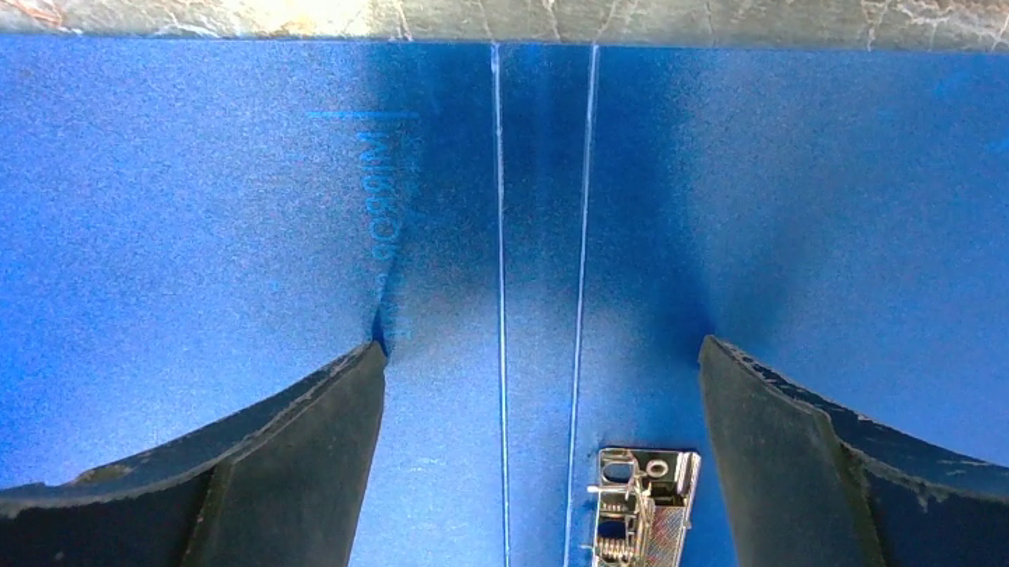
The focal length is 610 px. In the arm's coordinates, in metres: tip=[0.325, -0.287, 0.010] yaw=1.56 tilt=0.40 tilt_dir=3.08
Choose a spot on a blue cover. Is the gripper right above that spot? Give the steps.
Blue cover: pixel (231, 203)
Going straight down, the gripper lands at: (540, 351)
Error right in the image ≈ -0.067 m
Error up in the image ≈ 0.039 m
Image right, in the arm's axes = (cos(yaw), sin(yaw)) = (cos(1.56), sin(1.56)) = (0.011, 1.000)
Image up, in the arm's axes = (-sin(yaw), cos(yaw)) = (-1.000, 0.011)
Move = error right × image right + error up × image up = -0.067 × (0.011, 1.000) + 0.039 × (-1.000, 0.011) = (-0.040, -0.067) m
New position = tip + move = (0.325, -0.287) + (-0.040, -0.067) = (0.285, -0.354) m
Distance to move = √((-0.040)² + (-0.067)²) = 0.078 m
Lined up (within 0.02 m)? 0.078 ≥ 0.02, so no
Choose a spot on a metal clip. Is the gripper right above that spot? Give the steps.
Metal clip: pixel (644, 493)
Going straight down, the gripper lands at: (540, 351)
Error right in the image ≈ 0.029 m
Error up in the image ≈ -0.047 m
Image right, in the arm's axes = (cos(yaw), sin(yaw)) = (cos(1.56), sin(1.56)) = (0.011, 1.000)
Image up, in the arm's axes = (-sin(yaw), cos(yaw)) = (-1.000, 0.011)
Move = error right × image right + error up × image up = 0.029 × (0.011, 1.000) + (-0.047) × (-1.000, 0.011) = (0.047, 0.028) m
New position = tip + move = (0.325, -0.287) + (0.047, 0.028) = (0.372, -0.259) m
Distance to move = √(0.047² + 0.028²) = 0.055 m
Lined up (within 0.02 m)? 0.055 ≥ 0.02, so no
